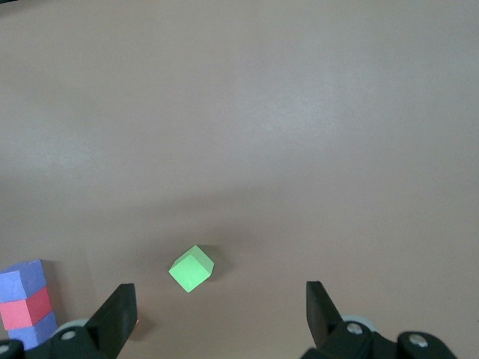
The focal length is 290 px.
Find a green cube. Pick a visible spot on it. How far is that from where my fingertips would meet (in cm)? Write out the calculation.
Where the fingertips would meet: at (222, 286), depth ~ 16.4 cm
Green cube: at (191, 270), depth ~ 56.7 cm
Ahead = object depth - fingertip depth = 56.7 - 16.4 = 40.3 cm
Right of the fingertips ~ -8.8 cm
Down from the fingertips ~ 11.6 cm
Straight-line distance = sqrt(ahead**2 + right**2 + down**2) = sqrt(40.3**2 + (-8.8)**2 + 11.6**2) = 42.8 cm
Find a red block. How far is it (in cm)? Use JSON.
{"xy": [26, 307], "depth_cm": 58.1}
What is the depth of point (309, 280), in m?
0.62
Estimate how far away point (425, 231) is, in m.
0.60
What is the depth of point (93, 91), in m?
0.60
